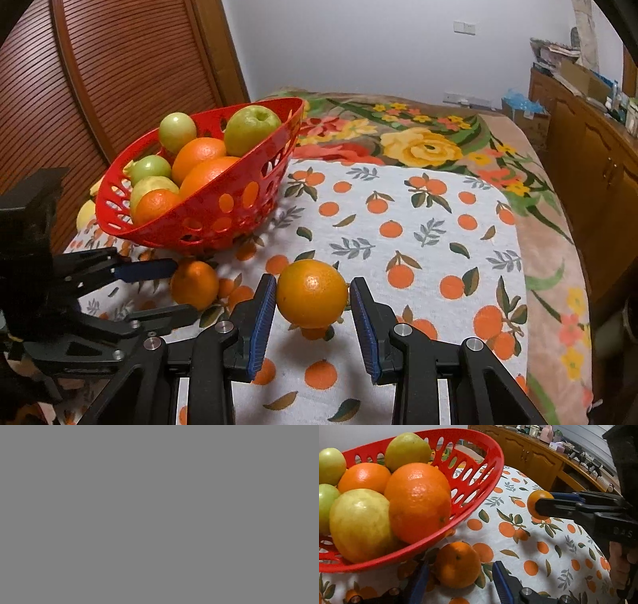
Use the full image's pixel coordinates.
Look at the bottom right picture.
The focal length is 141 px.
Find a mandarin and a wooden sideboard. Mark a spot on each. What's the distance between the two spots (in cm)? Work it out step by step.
Mandarin: pixel (457, 564), depth ≈ 11.2 cm
Wooden sideboard: pixel (532, 451), depth ≈ 106.7 cm
Offset in the image plane ≈ 100.4 cm
Depth offset = 106.7 - 11.2 = 95.5 cm
Straight-line distance = √(offset in the image plane² + depth offset²) = √(100.4² + 95.5²) = 138.6 cm
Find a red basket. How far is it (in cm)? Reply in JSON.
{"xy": [481, 485], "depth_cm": 11.6}
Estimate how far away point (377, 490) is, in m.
0.133
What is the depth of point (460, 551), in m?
0.118
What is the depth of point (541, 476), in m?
1.086
